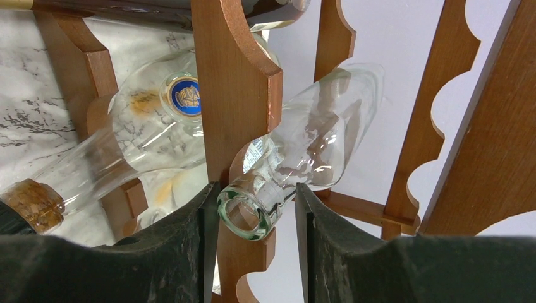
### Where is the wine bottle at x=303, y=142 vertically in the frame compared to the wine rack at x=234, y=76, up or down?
Down.

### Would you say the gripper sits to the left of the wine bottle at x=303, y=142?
Yes.

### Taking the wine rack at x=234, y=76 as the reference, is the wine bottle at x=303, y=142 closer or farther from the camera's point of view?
Farther.

